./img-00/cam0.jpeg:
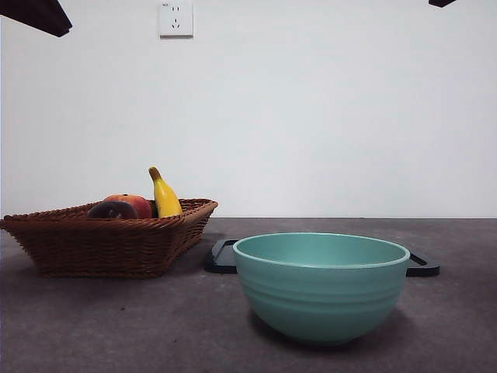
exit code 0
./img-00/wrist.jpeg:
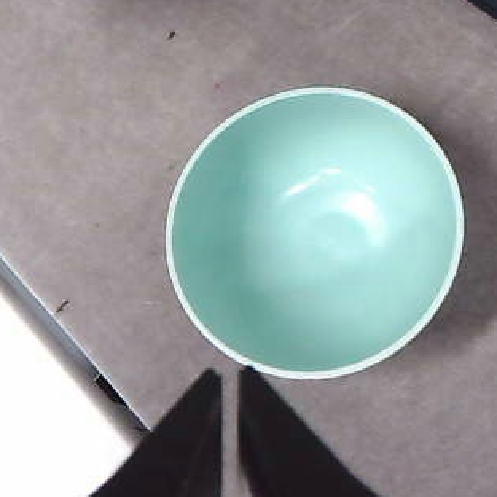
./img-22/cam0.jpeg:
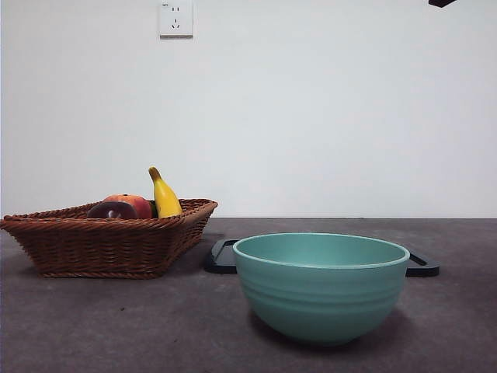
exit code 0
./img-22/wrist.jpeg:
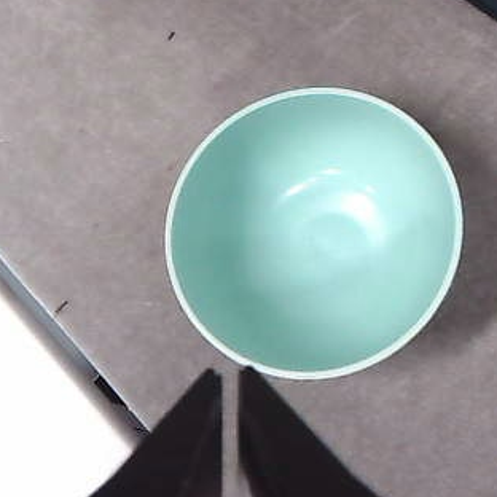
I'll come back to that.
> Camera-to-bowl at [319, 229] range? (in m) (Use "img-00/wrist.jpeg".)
0.337 metres.
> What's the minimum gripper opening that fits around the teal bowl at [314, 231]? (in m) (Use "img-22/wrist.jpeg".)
0.123 metres.
